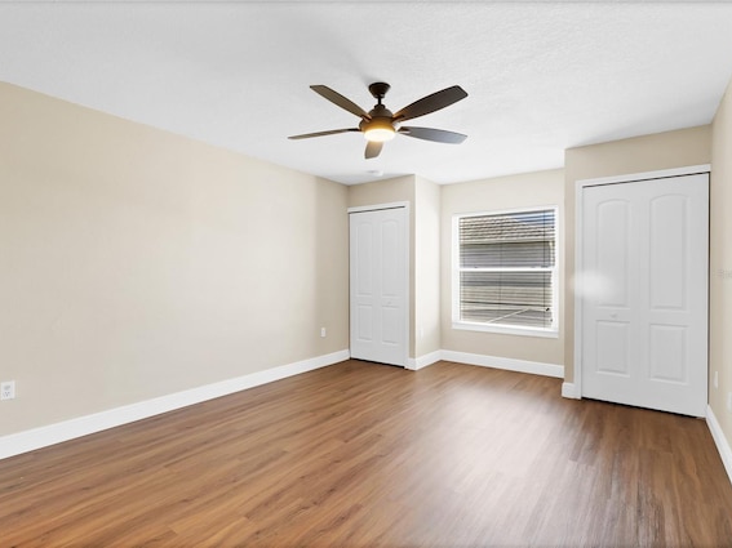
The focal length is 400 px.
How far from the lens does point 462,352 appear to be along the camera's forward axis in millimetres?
5681

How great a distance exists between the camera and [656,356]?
12.4 ft

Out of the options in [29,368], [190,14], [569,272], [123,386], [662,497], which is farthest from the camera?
[569,272]

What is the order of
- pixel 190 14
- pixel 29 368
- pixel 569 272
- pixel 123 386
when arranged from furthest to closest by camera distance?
pixel 569 272 > pixel 123 386 > pixel 29 368 > pixel 190 14

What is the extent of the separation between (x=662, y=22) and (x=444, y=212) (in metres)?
3.80

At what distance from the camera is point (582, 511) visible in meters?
2.21

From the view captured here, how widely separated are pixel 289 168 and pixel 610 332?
3.94m

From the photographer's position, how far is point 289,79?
2.66 metres

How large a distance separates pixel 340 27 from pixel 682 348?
386cm

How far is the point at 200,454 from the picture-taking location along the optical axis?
2816mm

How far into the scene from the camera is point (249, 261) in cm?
449

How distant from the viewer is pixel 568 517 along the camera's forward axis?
2148 millimetres

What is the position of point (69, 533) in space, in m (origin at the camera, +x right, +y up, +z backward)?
(-1.49, -1.30, -1.95)

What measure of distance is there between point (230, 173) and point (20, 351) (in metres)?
2.44

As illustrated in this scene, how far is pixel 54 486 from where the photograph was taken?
2355 millimetres

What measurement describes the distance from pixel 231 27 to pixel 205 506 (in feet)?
8.58

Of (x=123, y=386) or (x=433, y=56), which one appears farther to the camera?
(x=123, y=386)

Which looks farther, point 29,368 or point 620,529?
point 29,368

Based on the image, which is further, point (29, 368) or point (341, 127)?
point (341, 127)

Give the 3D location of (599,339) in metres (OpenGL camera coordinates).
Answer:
(2.30, -0.65, -4.04)

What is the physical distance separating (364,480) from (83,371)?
2.35 metres

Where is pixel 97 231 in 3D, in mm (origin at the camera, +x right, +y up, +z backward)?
(-2194, 348, -3182)

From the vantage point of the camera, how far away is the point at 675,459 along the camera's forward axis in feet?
9.24
